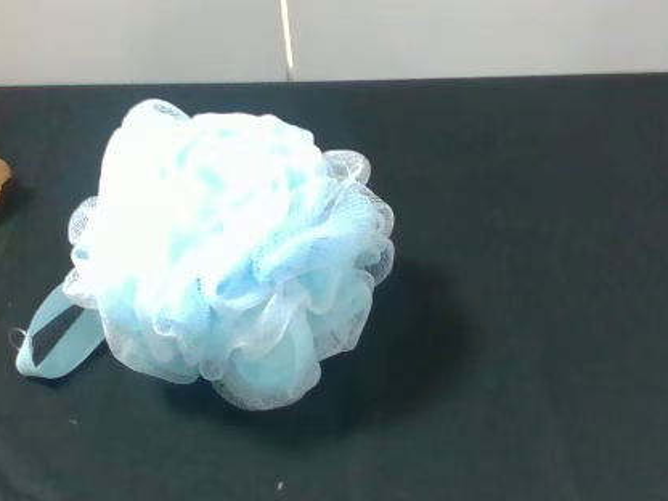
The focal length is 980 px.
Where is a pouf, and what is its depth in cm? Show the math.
Pixel: (232, 256)
Opposite edges: (194, 380), (236, 112)
Span in the image = √((236 - 194)² + (380 - 112)²) = 271 px
True span ≈ 12.7 cm
Distance from the camera = focal length × true span / span in the image = 980 × 12.7 / 271 = 45.9 cm
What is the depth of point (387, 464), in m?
0.463
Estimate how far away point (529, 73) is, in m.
0.677
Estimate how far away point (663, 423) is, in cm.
47.5
